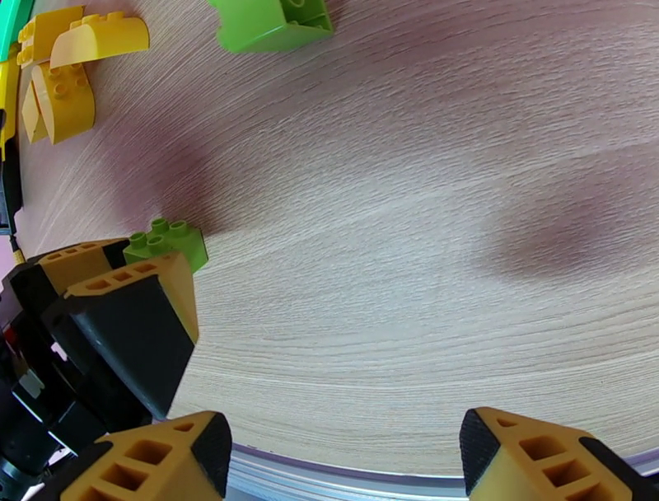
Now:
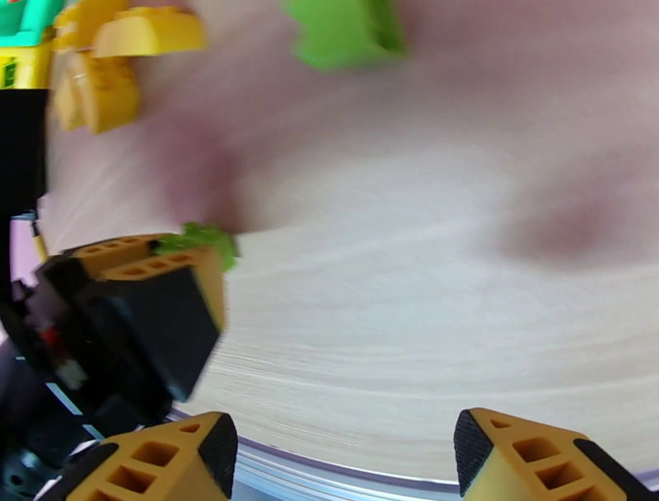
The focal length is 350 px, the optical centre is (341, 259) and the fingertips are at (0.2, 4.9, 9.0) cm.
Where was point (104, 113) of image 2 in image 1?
[61, 121]
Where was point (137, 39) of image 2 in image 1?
[88, 45]
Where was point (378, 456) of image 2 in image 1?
[353, 452]
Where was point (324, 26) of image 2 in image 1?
[238, 11]
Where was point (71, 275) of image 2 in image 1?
[33, 283]
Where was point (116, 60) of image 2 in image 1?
[72, 69]
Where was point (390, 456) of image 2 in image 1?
[365, 451]
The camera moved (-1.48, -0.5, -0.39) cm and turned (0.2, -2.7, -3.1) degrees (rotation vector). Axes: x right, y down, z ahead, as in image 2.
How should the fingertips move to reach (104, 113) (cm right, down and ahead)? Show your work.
Same point in image 1: (61, 121)
Lens distortion: small
Without the rotation = (61, 121) rotated by (-0.2, 2.7, 3.1) degrees = (95, 113)
Parallax in x = 95 − 104 = -9 px, too small to triangulate
Depth ≈ 14.2 cm
Right of the camera ≈ -13.1 cm
Down from the camera ≈ -8.1 cm
Offset = (right, down, depth) − fingertips = (-13.1, -8.1, 14.2) − (0.2, 4.9, 9.0) = (-13.3, -13.0, 5.2) cm
Is that point where the fingertips would close? no
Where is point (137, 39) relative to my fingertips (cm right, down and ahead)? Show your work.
Same point in image 1: (88, 45)
Lens distortion: too large to triangulate
Depth ≈ 10.2 cm
Right of the camera ≈ -8.6 cm
Down from the camera ≈ -9.4 cm
Offset = (right, down, depth) − fingertips = (-8.6, -9.4, 10.2) − (0.2, 4.9, 9.0) = (-8.8, -14.3, 1.2) cm
Is that point where the fingertips would close? no
